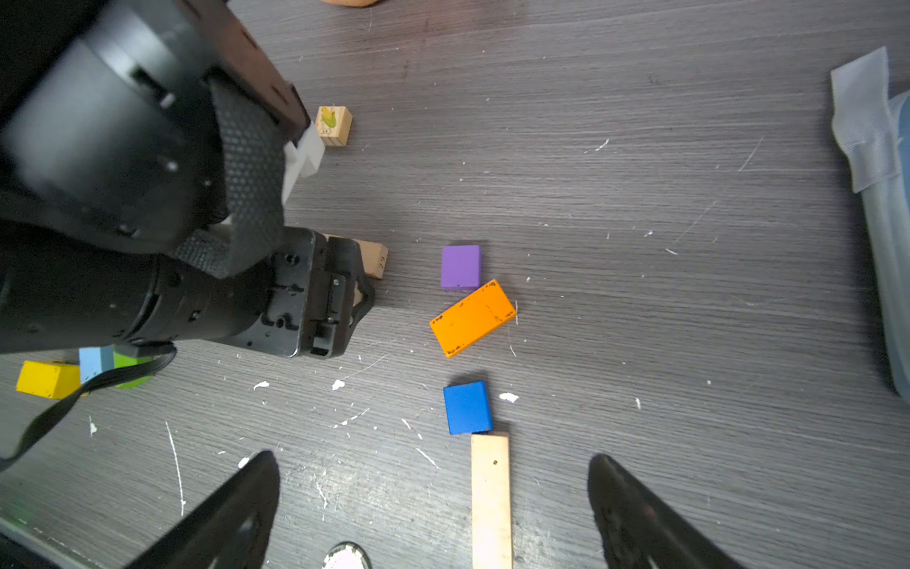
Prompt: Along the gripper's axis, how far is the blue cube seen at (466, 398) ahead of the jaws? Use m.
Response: Approximately 0.103 meters.

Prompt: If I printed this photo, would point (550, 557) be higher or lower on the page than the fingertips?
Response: In the photo, point (550, 557) appears lower than the fingertips.

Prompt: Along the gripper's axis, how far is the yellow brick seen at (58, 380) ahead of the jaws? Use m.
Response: Approximately 0.186 meters.

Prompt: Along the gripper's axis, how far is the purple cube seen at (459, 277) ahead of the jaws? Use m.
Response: Approximately 0.154 meters.

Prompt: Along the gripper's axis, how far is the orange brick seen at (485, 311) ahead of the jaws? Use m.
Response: Approximately 0.136 meters.

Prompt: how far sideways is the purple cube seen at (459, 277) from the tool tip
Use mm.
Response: It's 20 millimeters right.

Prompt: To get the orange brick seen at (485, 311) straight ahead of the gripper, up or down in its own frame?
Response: Shift down.

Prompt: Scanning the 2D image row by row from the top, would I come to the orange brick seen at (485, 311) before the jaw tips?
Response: Yes.

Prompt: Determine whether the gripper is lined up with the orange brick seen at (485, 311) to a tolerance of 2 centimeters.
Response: no

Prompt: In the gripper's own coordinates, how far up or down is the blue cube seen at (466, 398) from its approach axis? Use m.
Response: The TCP, moving up or down in the gripper's frame to center on the blue cube seen at (466, 398), needs to go 0.075 meters down.

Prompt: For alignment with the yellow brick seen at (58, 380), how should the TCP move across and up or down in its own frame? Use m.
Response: The gripper should go 0.372 meters left and 0.131 meters down.

